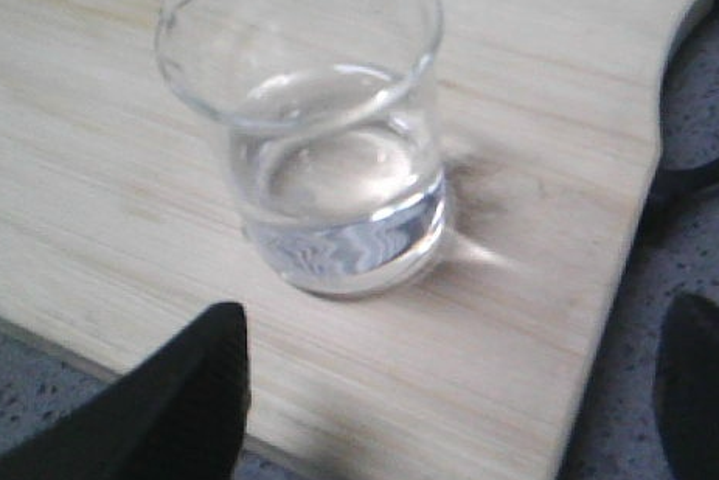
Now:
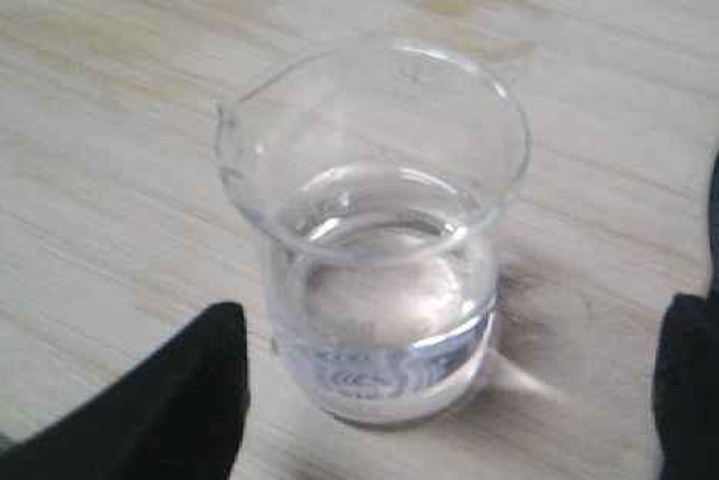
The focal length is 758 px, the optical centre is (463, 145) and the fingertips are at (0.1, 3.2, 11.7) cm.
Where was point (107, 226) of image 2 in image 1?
[94, 140]
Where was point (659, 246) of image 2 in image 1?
[610, 130]
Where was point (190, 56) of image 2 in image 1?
out of view
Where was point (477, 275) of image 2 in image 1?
[418, 152]
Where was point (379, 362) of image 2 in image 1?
[334, 232]
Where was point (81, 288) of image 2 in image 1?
[72, 195]
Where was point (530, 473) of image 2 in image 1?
[483, 330]
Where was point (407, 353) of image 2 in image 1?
[358, 223]
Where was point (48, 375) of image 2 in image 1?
[46, 268]
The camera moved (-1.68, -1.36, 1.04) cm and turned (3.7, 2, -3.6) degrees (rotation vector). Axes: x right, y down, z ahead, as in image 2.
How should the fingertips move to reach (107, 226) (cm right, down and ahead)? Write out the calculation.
Match in image 1: (94, 140)
Lens distortion: small
Without the rotation = (94, 140) rotated by (-3.7, -2, 3.6) degrees = (60, 165)
Disparity in y = 165 − 226 = -61 px
Pixels from centre = 165 − 145 = 20 px
Depth = (focal length × move down − pixels from centre × move ahead) / disparity = (758 × (-1.36) − 20 × 1.04) / (-61) = (-1030.88 − 20.8) / (-61) = -1051.68 / (-61) = 17.2 cm
Right of the camera = (x − centre x) × depth / focal length = (107 − 463) × 17.2 / 758 = -8.1 cm
Down from the camera = (y − centre y) × depth / focal length = (226 − 145) × 17.2 / 758 = 1.8 cm
From the fingertips = (right, down, depth) − fingertips = (-8.1, 1.8, 17.2) − (0.1, 3.2, 11.7) = (-8.2, -1.4, 5.5) cm
Between the fingers? no
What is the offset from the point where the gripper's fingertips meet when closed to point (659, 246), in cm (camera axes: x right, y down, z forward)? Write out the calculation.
Match in image 1: (610, 130)
Lens distortion: small
Without the rotation = (610, 130) rotated by (-3.7, -2, 3.6) degrees = (582, 187)
Disparity in x = 582 − 659 = -77 px
Pixels from centre = 582 − 463 = 119 px
Depth = (focal length × move right − pixels from centre × move ahead) / disparity = (758 × (-1.68) − 119 × 1.04) / (-77) = (-1273.44 − 123.76) / (-77) = -1397.2 / (-77) = 18.1 cm
Right of the camera = (x − centre x) × depth / focal length = (659 − 463) × 18.1 / 758 = 4.7 cm
Down from the camera = (y − centre y) × depth / focal length = (246 − 145) × 18.1 / 758 = 2.4 cm
From the fingertips = (right, down, depth) − fingertips = (4.7, 2.4, 18.1) − (0.1, 3.2, 11.7) = (4.6, -0.8, 6.4) cm
Between the fingers? no
